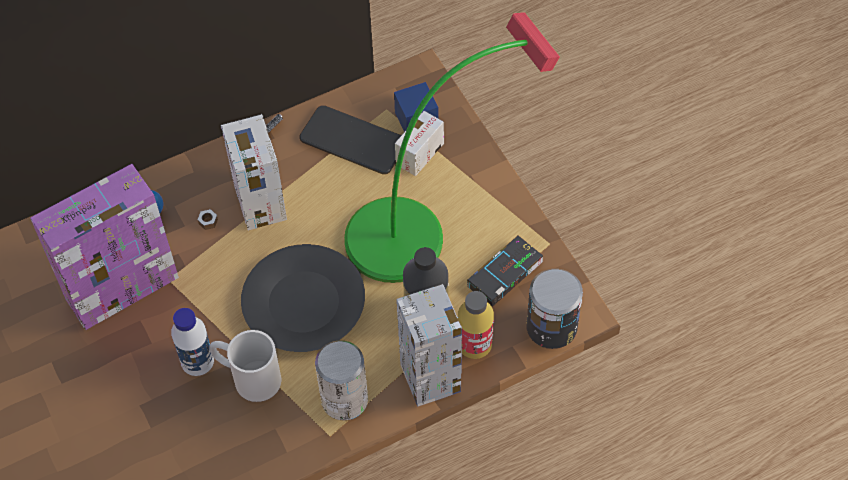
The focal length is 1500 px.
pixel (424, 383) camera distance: 206 cm
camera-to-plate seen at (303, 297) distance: 221 cm
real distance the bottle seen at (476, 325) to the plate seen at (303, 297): 28 cm
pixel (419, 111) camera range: 202 cm
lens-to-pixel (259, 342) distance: 211 cm
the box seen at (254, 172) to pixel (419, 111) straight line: 29 cm
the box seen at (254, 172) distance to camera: 216 cm
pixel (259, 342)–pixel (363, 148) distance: 40 cm
